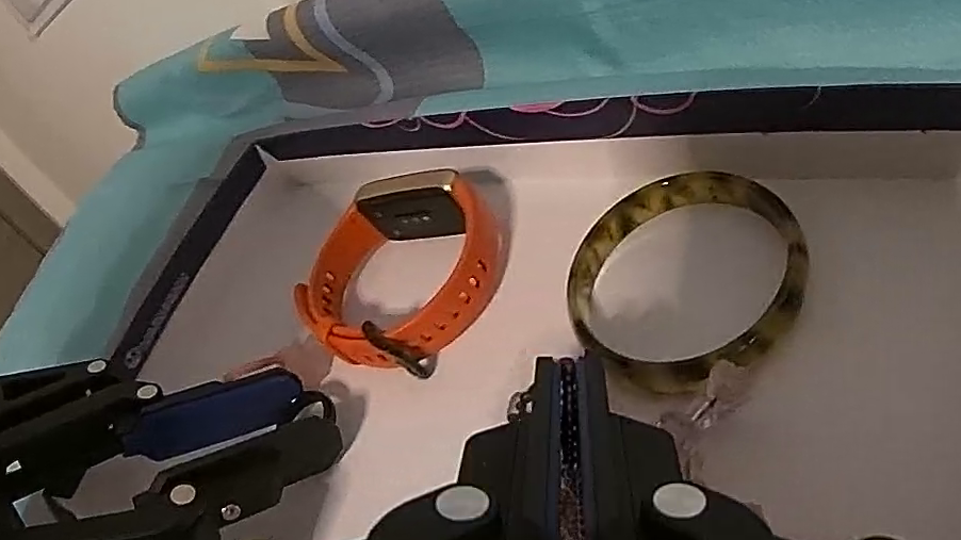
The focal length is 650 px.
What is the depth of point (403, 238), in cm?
22.0
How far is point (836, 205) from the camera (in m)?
0.156
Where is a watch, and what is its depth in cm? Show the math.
Pixel: (429, 201)
Edge pixels: (348, 361), (466, 180)
Size in pixels = √((466 − 348)² + (361 − 180)²) = 216 px
True size ≈ 6.5 cm
Depth = focal length × true size ÷ size in pixels = 650 × 6.5 ÷ 216 = 19.6 cm
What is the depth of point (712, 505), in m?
0.076
